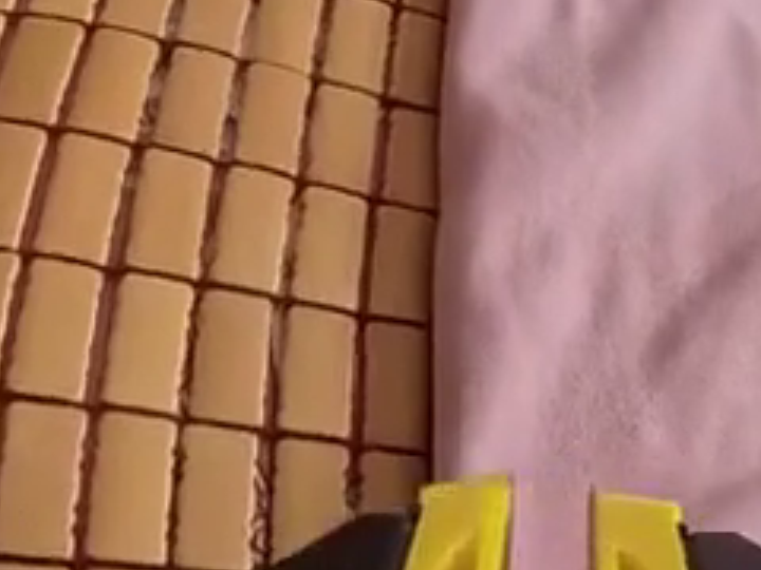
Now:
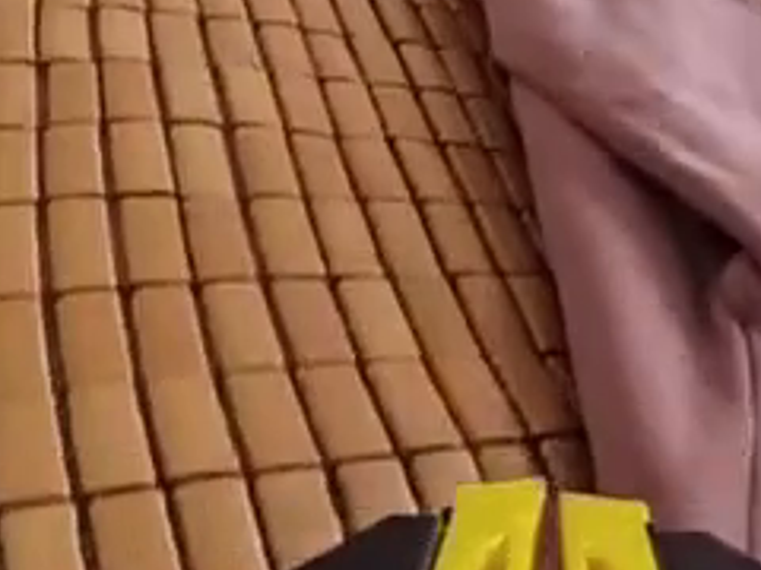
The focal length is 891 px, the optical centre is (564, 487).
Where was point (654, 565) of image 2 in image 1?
moved
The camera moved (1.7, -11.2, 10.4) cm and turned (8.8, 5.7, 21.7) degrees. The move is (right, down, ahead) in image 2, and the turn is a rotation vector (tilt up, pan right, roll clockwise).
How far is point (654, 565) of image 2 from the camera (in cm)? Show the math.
In image 1: it moved, so can't triangulate
Depth by eye ≈ 10.7 cm
